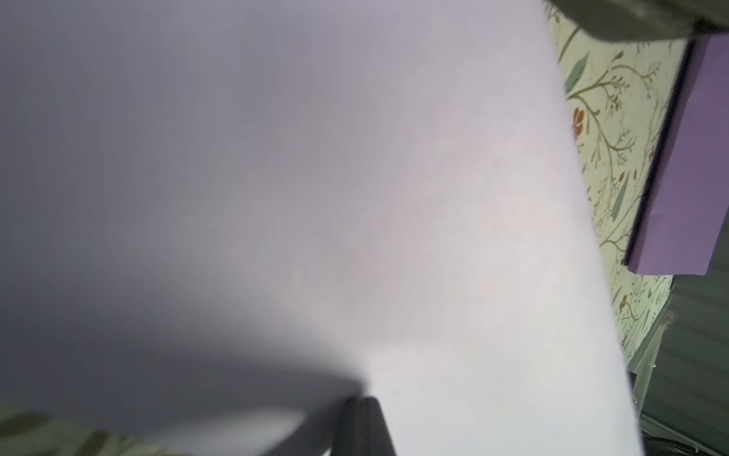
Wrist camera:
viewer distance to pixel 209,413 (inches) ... 2.6
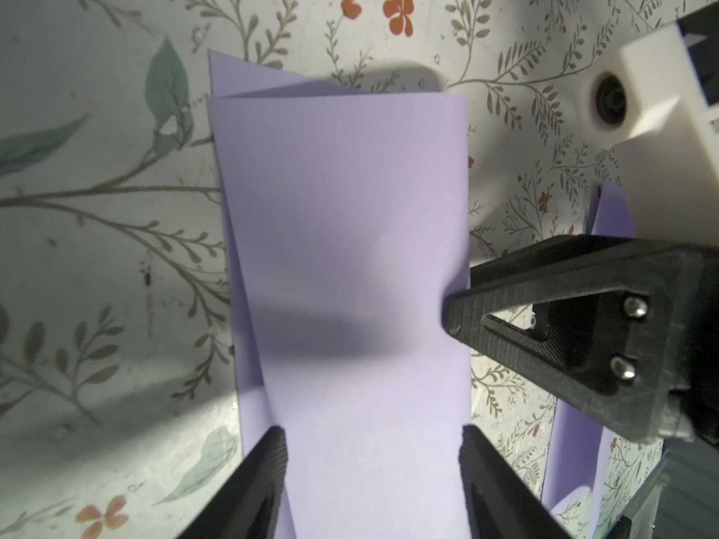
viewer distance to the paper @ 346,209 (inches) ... 4.3
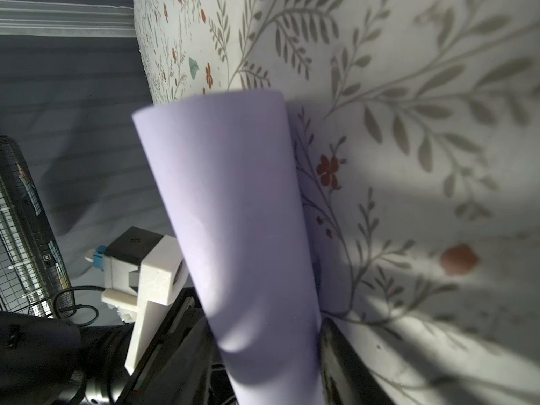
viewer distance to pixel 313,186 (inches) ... 4.2
